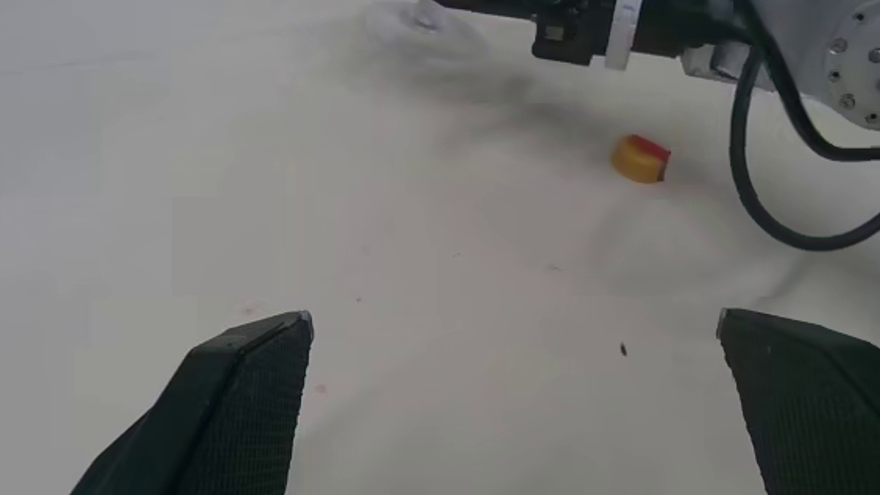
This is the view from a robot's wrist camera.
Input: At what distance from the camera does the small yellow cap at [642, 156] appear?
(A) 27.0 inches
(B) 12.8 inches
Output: B
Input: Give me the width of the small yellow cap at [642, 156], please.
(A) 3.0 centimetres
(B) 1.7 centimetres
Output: A
